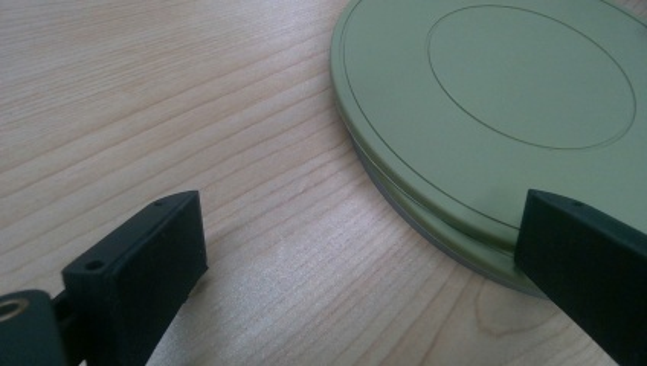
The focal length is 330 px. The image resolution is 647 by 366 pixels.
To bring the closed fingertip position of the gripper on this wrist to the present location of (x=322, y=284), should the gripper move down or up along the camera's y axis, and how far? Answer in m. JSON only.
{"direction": "down", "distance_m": 0.024}

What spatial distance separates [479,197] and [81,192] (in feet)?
0.42

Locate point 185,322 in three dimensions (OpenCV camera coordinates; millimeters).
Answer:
(-40, 40, 95)

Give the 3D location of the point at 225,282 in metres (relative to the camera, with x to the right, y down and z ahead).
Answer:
(-0.030, 0.031, 0.101)

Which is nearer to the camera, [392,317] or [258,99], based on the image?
[392,317]

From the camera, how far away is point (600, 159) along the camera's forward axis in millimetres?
101

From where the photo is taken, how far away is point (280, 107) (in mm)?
136

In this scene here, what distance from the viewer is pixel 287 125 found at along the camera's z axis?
13.2cm

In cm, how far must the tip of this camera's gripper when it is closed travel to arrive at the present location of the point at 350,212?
0.4

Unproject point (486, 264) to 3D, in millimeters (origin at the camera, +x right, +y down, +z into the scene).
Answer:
(49, 25, 100)

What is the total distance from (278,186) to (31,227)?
0.260ft

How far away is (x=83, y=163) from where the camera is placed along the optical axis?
0.383 feet

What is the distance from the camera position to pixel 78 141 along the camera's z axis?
121 millimetres

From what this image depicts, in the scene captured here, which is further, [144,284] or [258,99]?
[258,99]

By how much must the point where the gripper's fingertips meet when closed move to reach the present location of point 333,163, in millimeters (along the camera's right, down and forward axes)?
(-6, -15, 12)

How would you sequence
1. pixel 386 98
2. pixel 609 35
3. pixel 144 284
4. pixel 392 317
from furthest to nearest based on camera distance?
pixel 609 35 → pixel 386 98 → pixel 392 317 → pixel 144 284

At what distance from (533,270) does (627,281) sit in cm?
2.2

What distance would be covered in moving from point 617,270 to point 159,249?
89 mm

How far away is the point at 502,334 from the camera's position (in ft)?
0.33

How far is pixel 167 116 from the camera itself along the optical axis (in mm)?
129

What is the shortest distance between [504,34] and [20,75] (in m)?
0.20

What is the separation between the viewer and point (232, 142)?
0.414 feet

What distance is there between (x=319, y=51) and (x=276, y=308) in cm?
11.5

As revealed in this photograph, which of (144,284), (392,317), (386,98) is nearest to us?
(144,284)

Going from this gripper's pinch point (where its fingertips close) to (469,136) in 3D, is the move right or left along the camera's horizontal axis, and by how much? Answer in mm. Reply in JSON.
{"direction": "right", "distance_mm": 35}

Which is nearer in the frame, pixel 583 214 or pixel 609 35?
pixel 583 214

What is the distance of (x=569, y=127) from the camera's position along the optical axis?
107 mm
